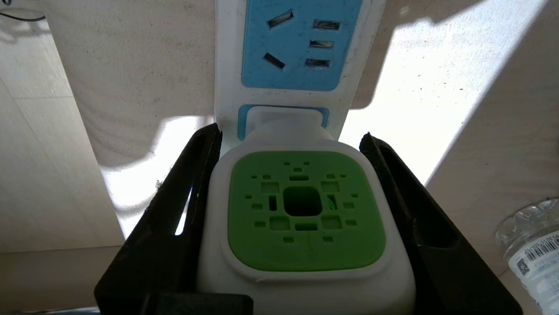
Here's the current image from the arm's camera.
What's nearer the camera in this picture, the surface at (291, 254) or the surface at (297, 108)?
the surface at (291, 254)
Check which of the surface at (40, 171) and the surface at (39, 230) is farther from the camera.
the surface at (39, 230)
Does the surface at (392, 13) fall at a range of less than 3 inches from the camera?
no
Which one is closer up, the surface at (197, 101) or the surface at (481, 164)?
the surface at (197, 101)
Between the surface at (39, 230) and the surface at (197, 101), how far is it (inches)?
70.0 inches
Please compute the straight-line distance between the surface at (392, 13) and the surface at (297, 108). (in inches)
2.3 inches
